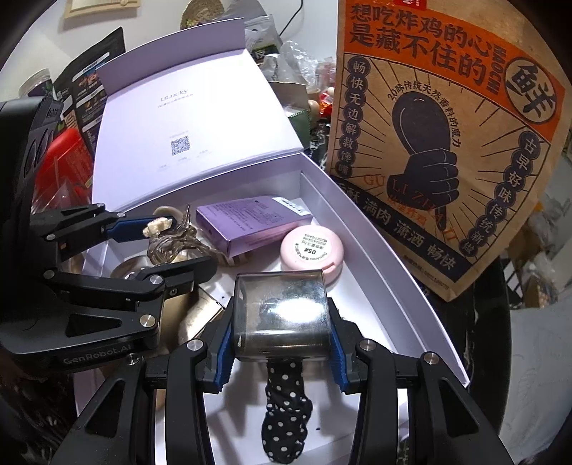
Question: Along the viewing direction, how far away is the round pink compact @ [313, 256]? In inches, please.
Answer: 6.2in

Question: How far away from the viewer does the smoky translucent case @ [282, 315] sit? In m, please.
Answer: 0.093m

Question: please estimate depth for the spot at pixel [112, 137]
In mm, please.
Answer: 177mm

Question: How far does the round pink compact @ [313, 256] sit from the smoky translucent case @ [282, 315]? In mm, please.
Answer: 73mm

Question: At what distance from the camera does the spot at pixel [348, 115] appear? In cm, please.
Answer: 13.1cm

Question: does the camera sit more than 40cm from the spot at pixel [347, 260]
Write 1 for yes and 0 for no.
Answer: 0

